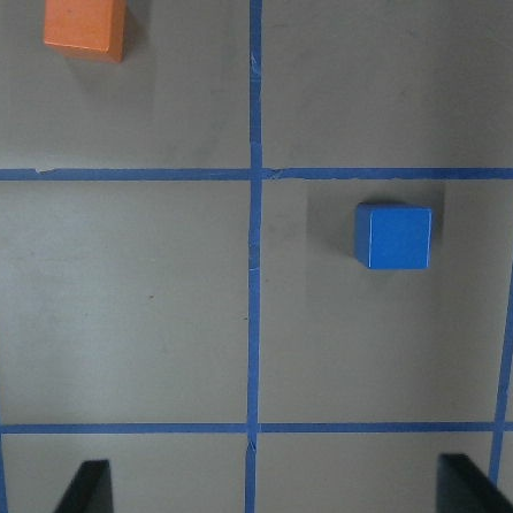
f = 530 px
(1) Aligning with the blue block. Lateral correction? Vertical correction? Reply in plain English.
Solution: 4.4 inches to the right and 2.7 inches up should do it.
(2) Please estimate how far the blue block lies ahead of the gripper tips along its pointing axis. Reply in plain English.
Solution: Around 10.7 inches forward.
